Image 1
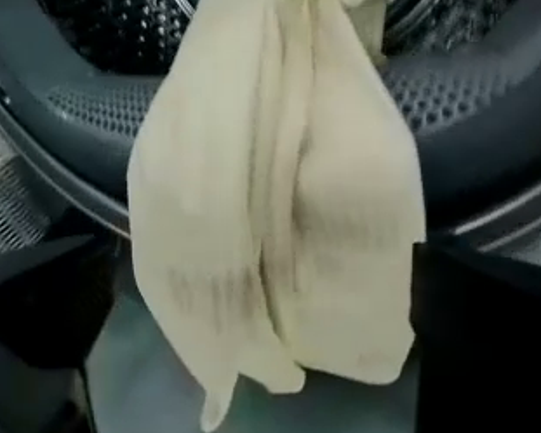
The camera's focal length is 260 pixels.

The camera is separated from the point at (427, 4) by 30.6 cm.
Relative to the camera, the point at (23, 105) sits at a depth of 14.8 cm.
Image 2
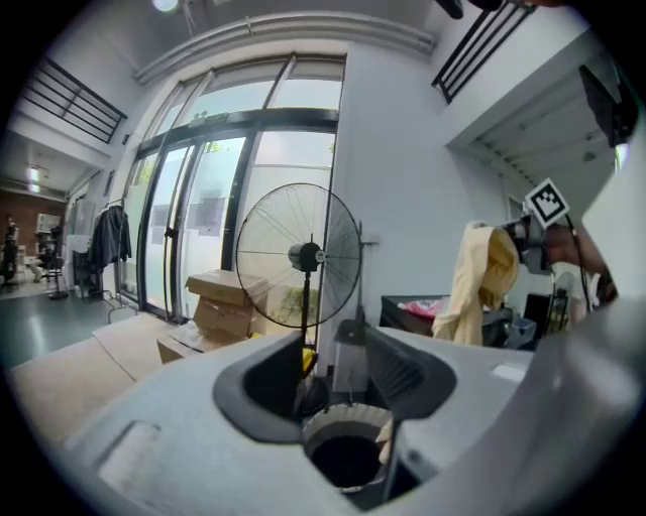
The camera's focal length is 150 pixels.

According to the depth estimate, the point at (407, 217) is 118.4 cm from the camera.
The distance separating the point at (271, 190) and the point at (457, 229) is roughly 191.4 cm.
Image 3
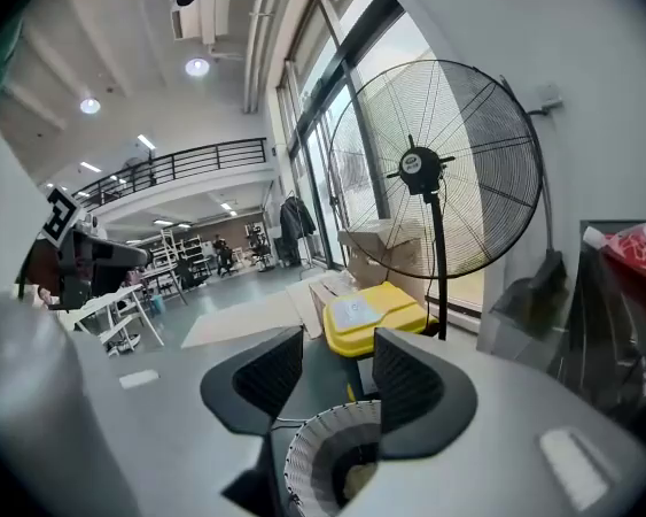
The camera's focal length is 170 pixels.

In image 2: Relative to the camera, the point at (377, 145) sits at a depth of 115.1 cm.
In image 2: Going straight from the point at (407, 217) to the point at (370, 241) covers 39.6 cm.
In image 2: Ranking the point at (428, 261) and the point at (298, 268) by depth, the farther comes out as the point at (428, 261).
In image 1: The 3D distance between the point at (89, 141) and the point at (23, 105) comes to 7.0 cm.
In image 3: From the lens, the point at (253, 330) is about 168.7 cm away.
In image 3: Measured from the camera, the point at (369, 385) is 58.8 cm away.
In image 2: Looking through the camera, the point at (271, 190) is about 143.7 cm away.
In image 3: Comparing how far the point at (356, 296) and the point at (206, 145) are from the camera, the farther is the point at (206, 145).
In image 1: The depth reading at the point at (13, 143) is 17.4 cm.
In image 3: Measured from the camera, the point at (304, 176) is 312.2 cm away.
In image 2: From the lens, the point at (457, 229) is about 122.4 cm away.
